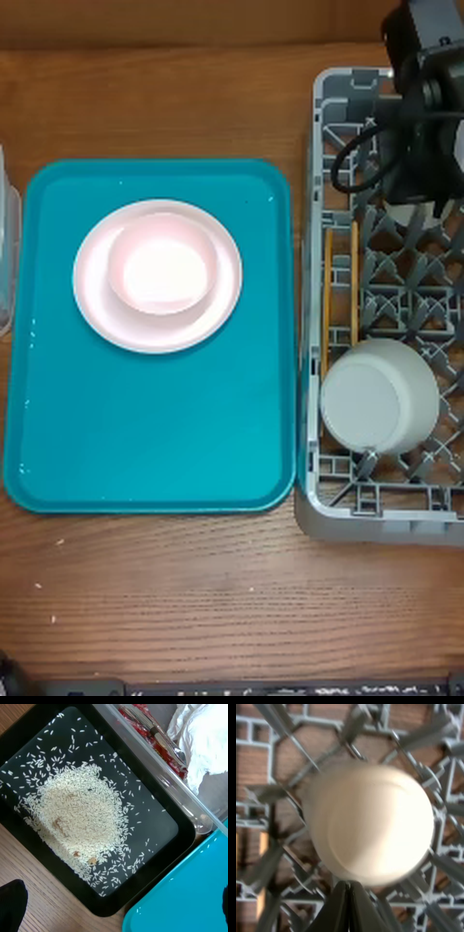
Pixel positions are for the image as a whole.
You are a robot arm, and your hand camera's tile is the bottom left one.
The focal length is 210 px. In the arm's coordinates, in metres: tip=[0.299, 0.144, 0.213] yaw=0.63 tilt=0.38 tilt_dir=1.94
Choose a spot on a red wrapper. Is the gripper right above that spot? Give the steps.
Red wrapper: pixel (152, 736)
Going straight down, the gripper lands at: (110, 828)
Offset right in the image ≈ 0.051 m
Offset up in the image ≈ 0.124 m
Image right, in the arm's axes = (cos(yaw), sin(yaw)) = (cos(0.63), sin(0.63)) = (0.808, 0.589)
Image up, in the arm's axes = (-sin(yaw), cos(yaw)) = (-0.589, 0.808)
Move = offset right * image right + offset up * image up = 0.051 * (0.808, 0.589) + 0.124 * (-0.589, 0.808) = (-0.032, 0.130) m
Target = tip + move = (0.299, 0.144) + (-0.032, 0.130) = (0.267, 0.274) m
Length of the move = sqrt((-0.032)^2 + 0.130^2) = 0.134 m
Lined up (within 0.02 m)? 0.134 >= 0.02, so no
